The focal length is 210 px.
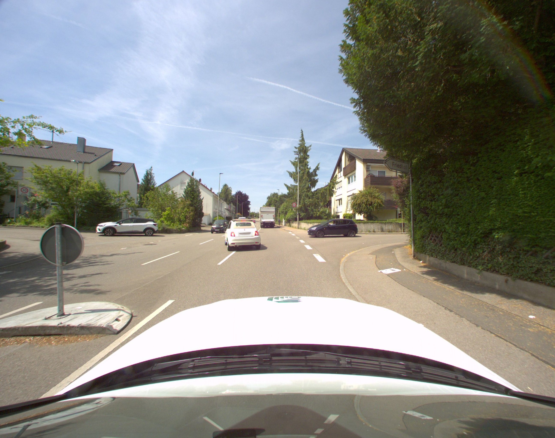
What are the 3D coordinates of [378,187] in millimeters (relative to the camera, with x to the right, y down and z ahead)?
(11753, -3677, 25141)

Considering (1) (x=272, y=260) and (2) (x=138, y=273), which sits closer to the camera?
(2) (x=138, y=273)

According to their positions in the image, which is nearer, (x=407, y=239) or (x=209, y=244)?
(x=407, y=239)

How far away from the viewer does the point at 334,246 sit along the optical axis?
1121cm

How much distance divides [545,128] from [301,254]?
6.98 metres

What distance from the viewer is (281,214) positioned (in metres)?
52.5

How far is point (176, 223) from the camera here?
23632mm

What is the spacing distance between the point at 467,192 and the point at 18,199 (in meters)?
37.1

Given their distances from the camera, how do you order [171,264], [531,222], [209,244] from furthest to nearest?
[209,244] > [171,264] > [531,222]

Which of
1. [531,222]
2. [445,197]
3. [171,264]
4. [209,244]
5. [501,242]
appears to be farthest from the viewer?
[209,244]

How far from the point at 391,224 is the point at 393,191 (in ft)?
38.7

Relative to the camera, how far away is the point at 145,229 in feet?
57.9

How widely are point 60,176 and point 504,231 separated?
87.7ft

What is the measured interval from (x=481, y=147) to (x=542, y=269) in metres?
2.24

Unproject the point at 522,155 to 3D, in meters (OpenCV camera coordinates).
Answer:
(3.70, -0.95, 3.19)

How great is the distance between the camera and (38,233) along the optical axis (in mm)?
15817

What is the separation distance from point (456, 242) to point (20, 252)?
15781 mm

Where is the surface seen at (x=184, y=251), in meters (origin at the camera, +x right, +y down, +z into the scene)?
(-4.79, 1.62, 10.24)

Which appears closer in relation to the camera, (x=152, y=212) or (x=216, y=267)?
(x=216, y=267)

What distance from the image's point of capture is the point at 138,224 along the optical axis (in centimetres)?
1738

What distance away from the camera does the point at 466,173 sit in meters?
4.23

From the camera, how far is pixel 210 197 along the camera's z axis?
43.2 meters

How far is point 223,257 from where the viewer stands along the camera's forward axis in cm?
842
